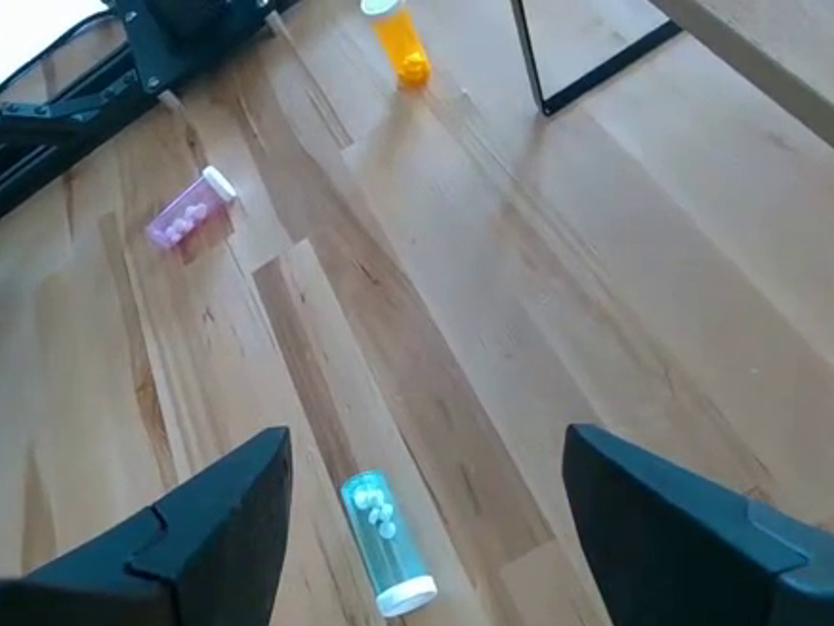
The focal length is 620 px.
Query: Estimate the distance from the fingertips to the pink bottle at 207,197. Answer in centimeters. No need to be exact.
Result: 37 centimeters.
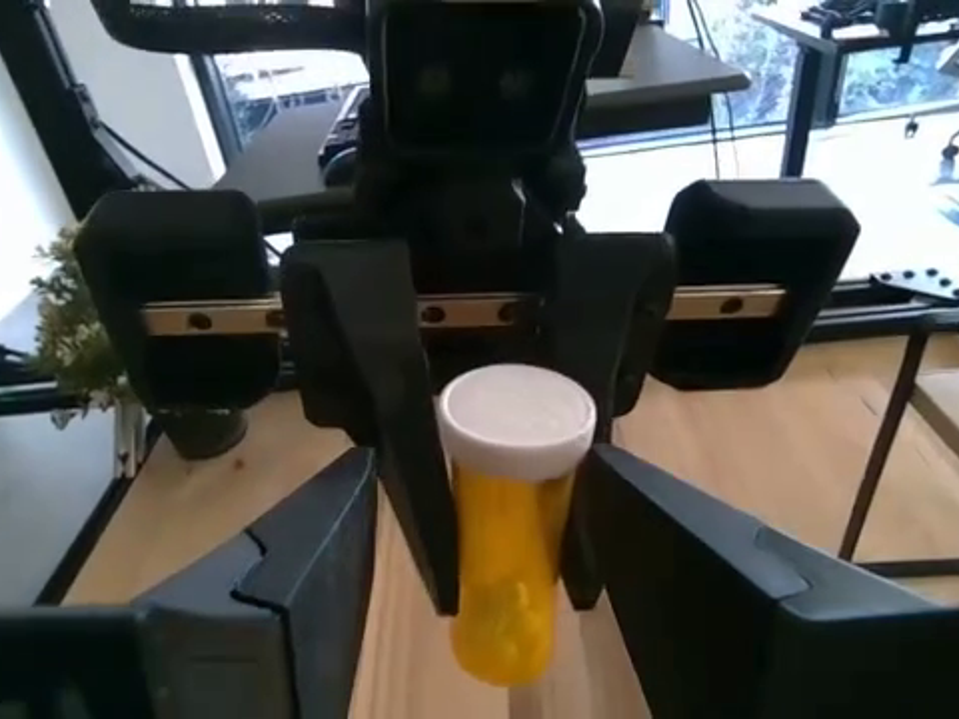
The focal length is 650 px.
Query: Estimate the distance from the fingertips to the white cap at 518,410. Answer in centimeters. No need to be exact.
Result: 1 centimeter.
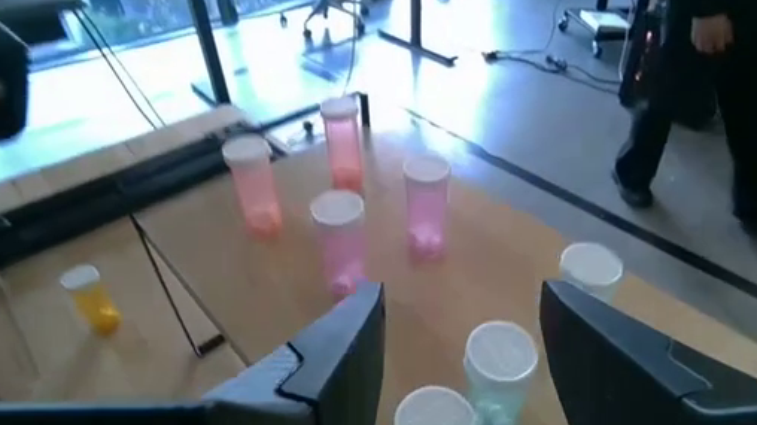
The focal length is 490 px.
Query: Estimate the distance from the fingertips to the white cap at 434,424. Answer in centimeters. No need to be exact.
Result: 7 centimeters.
